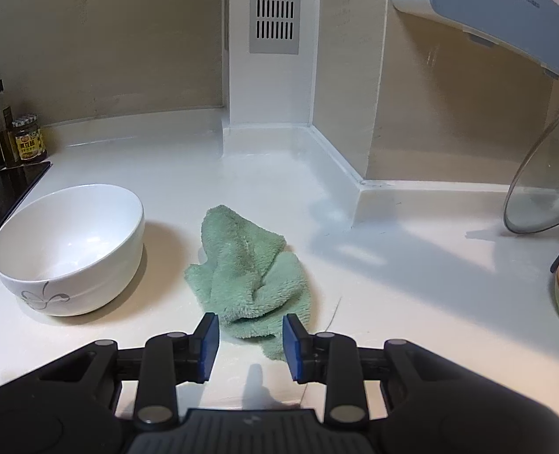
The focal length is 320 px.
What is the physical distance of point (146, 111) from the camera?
614 mm

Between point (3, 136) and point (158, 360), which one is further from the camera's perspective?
point (3, 136)

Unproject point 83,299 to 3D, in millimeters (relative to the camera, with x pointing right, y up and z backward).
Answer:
(-150, -55, -216)

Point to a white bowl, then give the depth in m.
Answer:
(69,249), 0.302 m

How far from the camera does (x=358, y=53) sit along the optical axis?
34.8 centimetres

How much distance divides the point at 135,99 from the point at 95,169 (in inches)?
7.50

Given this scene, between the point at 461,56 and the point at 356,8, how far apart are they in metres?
0.14

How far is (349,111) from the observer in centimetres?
40.0

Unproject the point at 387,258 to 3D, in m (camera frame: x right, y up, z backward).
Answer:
(0.122, -0.034, -0.354)

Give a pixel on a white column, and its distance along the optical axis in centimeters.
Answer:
(271, 90), 51.4 centimeters

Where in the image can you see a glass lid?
(556, 168)

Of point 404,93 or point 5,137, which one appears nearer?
point 404,93

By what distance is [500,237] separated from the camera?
0.41 m

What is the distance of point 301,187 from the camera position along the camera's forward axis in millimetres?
477

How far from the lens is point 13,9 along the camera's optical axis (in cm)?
39.2

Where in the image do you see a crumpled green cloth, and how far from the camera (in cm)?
(250, 280), 24.2 cm

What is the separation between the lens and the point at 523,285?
32.8 centimetres

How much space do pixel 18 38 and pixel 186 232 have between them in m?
0.60

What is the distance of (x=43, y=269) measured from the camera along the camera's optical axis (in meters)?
0.28

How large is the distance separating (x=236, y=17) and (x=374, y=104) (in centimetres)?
27.5

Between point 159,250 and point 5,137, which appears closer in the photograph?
point 159,250
